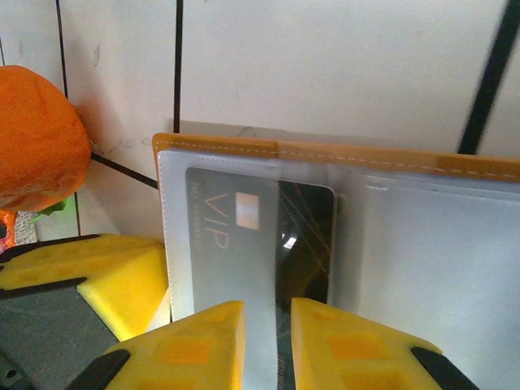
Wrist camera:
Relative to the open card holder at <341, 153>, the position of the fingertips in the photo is lower.
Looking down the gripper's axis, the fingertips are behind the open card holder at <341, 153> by 1.4 cm.
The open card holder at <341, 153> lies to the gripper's right.
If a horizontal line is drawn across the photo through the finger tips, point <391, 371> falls below it.
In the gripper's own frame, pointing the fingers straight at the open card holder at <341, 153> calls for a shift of 2.0 cm to the right and 4.5 cm up.
